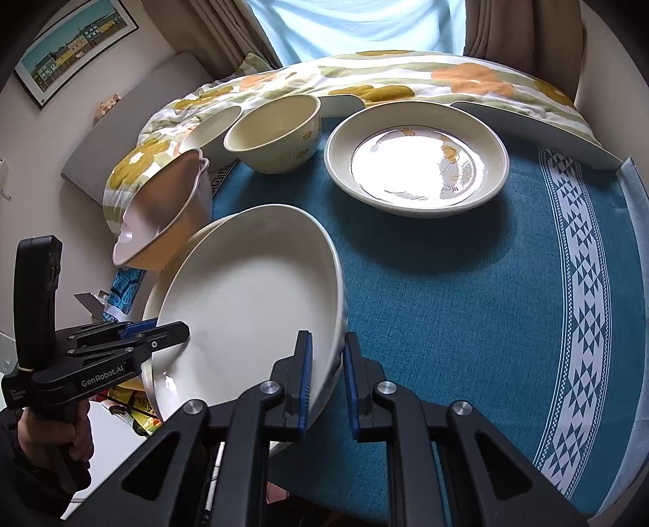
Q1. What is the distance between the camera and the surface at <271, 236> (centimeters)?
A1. It's 17.4 cm away.

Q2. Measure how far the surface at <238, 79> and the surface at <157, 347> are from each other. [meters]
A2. Approximately 1.400 m.

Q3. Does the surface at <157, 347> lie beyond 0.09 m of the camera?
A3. Yes

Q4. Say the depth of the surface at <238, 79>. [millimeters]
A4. Roughly 951 mm.

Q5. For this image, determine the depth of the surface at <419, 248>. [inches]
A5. I'd say 7.2 in.

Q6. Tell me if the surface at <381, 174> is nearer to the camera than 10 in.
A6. Yes

